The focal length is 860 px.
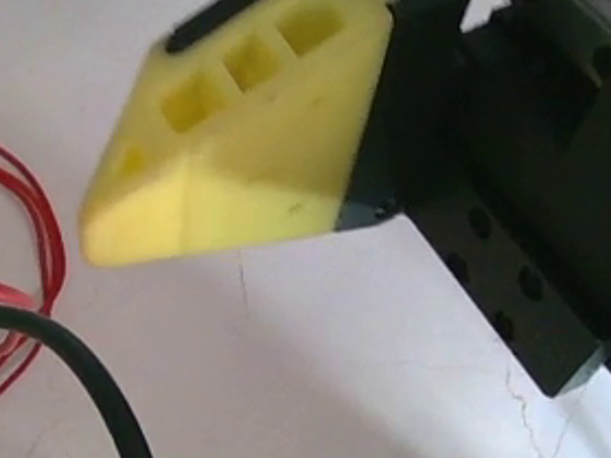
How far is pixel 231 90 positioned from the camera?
147mm

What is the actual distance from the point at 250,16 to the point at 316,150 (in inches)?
1.05

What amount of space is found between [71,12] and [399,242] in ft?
0.76

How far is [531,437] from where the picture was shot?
0.54 m

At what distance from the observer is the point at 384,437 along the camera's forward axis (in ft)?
1.58

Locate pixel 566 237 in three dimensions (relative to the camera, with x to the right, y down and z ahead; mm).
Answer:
(45, 2, 163)

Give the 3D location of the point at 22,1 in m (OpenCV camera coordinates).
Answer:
(-0.148, -0.120, 0.440)

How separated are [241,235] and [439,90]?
46 mm

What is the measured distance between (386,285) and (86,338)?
0.19 m

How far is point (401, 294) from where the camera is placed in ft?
1.70

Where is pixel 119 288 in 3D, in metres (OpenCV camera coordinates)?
(-0.093, 0.029, 0.421)

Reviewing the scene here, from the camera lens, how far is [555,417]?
553 millimetres

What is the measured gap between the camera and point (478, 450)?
0.51 m

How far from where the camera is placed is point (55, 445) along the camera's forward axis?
0.38 meters

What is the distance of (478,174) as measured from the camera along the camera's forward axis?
0.18m

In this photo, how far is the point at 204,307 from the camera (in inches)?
17.50

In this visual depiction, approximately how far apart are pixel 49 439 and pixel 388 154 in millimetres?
267
